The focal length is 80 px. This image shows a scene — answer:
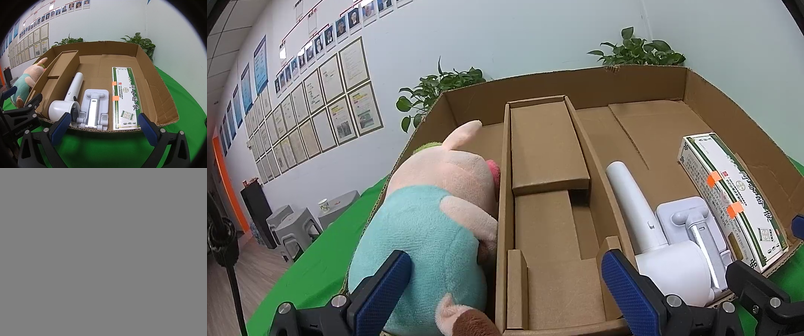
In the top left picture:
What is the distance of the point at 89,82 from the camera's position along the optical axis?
253mm

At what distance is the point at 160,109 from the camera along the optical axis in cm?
16.1

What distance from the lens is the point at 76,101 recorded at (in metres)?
0.150

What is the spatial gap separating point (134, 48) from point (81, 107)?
0.344 meters

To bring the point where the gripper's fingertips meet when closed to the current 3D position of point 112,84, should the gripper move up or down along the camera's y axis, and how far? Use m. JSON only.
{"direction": "up", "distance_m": 0.049}

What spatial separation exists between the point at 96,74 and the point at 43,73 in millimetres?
181

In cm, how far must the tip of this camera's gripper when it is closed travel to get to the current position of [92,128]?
4.6

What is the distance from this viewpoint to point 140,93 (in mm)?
220

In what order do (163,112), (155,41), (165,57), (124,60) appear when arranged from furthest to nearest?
(155,41), (165,57), (124,60), (163,112)

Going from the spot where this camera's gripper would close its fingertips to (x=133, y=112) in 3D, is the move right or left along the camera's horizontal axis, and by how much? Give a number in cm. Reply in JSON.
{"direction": "right", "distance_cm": 5.8}

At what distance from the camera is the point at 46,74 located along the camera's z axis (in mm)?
198

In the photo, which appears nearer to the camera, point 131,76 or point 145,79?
point 131,76

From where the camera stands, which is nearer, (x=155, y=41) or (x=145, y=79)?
(x=145, y=79)

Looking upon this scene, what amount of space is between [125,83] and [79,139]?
0.171 meters

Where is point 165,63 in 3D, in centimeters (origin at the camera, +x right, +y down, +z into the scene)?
(58.3, -24.6, 55.3)

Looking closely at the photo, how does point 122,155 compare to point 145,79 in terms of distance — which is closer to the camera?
point 122,155

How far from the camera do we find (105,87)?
0.238m

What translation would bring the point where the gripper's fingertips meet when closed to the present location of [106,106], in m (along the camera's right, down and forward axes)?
(0.004, 0.004, 0.052)

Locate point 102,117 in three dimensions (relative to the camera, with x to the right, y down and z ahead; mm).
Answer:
(-4, 60, 160)

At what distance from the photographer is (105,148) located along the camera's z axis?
12.7 cm

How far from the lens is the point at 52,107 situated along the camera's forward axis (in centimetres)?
13.0

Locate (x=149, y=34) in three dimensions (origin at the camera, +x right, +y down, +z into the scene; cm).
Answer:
(61.3, -73.8, 75.6)

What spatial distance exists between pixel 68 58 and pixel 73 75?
68 mm

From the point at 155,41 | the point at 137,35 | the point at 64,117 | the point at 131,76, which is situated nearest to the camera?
the point at 64,117

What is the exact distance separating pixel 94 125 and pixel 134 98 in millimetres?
100

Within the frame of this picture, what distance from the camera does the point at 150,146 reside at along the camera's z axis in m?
0.115

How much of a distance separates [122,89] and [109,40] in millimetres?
1068
